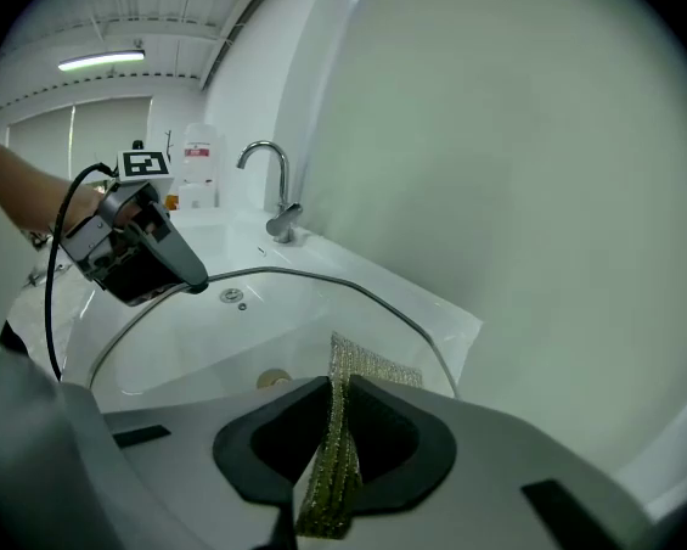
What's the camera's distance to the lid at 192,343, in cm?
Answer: It's roughly 30.8 cm from the lens.
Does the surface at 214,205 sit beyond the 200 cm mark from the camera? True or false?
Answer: False
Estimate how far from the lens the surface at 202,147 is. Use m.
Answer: Looks like 1.058 m.
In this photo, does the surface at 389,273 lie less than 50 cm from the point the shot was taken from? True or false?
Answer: True
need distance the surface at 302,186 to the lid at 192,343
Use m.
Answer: Approximately 0.691 m.
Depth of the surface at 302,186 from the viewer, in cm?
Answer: That's 73.8 cm.
